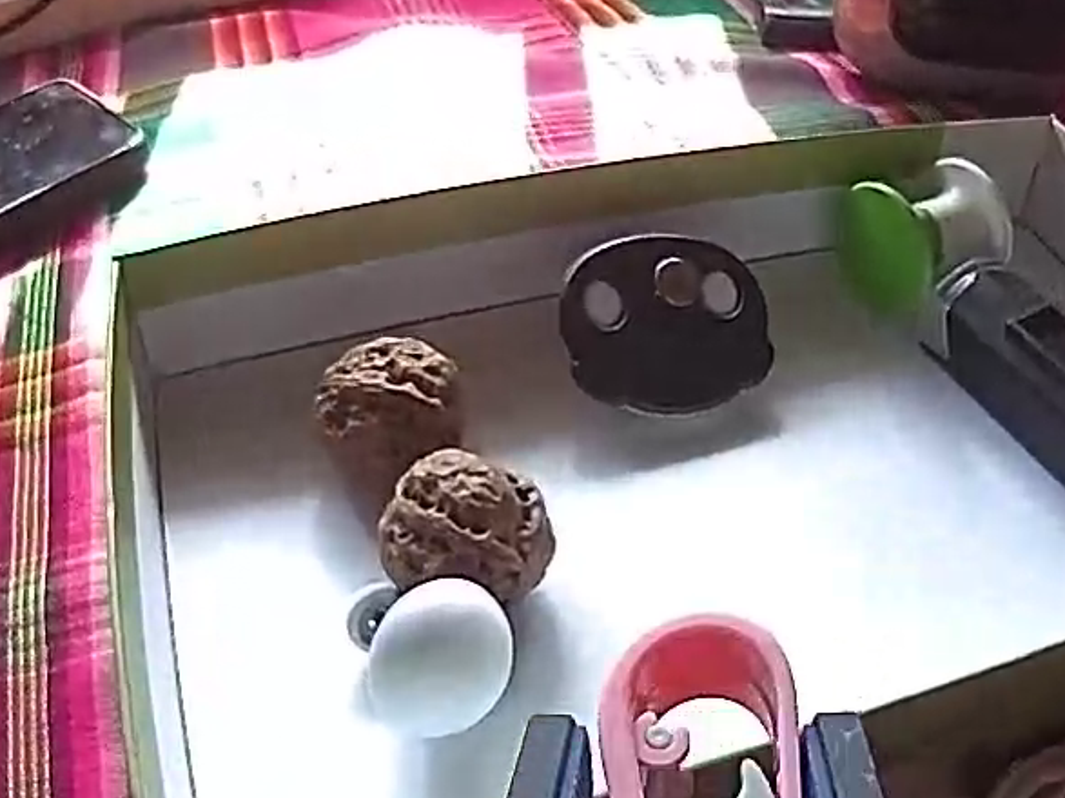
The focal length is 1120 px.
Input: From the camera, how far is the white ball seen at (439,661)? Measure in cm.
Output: approx. 16.8 cm
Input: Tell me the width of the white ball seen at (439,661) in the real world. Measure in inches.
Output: approx. 0.9 in
